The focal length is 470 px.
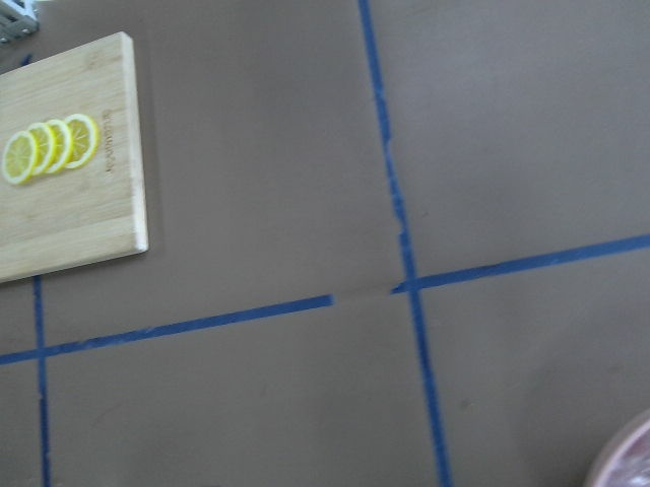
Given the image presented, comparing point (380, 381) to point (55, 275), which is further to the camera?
point (55, 275)

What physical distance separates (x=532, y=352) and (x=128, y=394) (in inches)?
14.81

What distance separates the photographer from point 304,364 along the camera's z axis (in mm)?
424

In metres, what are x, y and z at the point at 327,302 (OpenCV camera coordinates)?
(0.001, 0.055, 0.427)

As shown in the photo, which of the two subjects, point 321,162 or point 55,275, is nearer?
point 321,162

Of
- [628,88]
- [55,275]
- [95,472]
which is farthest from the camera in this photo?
[55,275]

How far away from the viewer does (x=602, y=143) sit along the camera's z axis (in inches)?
15.30

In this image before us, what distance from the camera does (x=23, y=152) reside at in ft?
1.677

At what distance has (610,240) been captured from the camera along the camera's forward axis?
37.7 centimetres

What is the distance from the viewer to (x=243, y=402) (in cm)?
43.3

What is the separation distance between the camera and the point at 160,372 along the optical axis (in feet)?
1.500

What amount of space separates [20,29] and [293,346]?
0.502 metres

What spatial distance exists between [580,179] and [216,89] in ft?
1.171

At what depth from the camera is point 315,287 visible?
1.417 feet

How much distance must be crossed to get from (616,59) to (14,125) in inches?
24.18

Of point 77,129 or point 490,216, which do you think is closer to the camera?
point 490,216

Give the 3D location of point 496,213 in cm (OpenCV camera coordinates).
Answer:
(14.5, -2.4, 40.2)

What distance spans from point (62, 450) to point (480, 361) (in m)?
0.417

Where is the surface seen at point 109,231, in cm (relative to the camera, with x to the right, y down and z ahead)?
(-22.2, -1.0, 47.9)

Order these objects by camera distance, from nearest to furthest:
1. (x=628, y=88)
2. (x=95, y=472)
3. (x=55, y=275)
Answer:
(x=628, y=88) → (x=95, y=472) → (x=55, y=275)

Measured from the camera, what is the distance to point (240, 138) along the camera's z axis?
475 millimetres

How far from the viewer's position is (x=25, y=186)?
51.3cm

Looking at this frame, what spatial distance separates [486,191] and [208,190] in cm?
26.7
